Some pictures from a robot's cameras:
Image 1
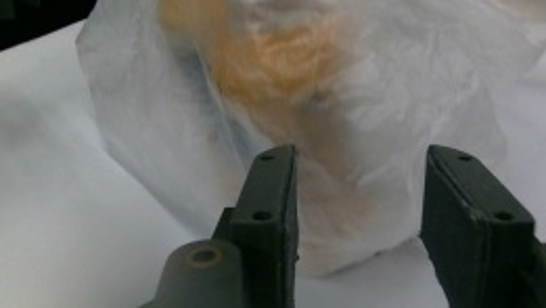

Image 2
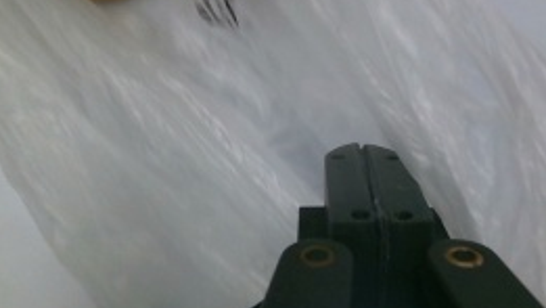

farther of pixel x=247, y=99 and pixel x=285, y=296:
pixel x=247, y=99
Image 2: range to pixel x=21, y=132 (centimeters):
12.9
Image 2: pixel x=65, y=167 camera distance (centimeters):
12.5
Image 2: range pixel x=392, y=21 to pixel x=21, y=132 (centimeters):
11.3
